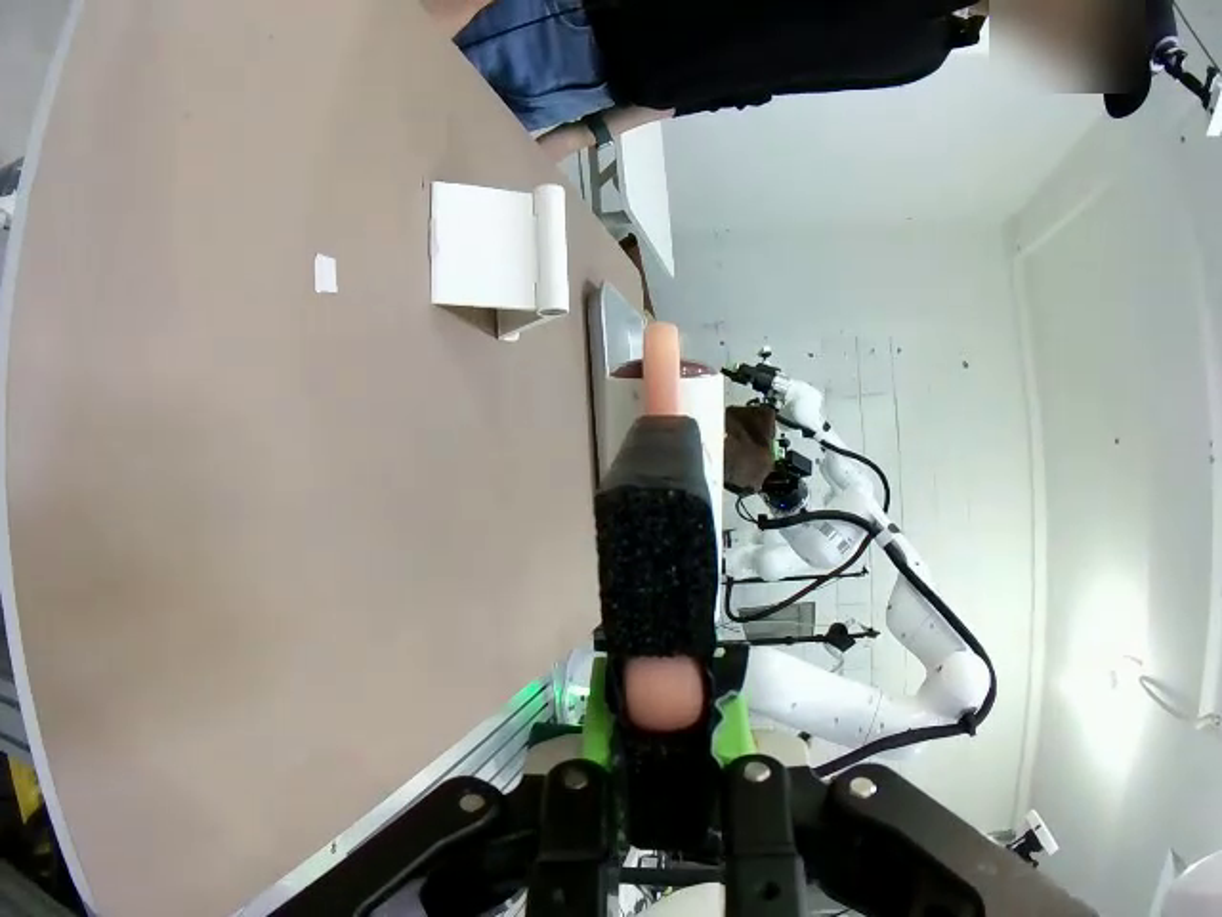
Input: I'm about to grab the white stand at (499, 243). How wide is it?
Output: roughly 10.7 cm
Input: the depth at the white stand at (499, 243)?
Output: roughly 52.9 cm
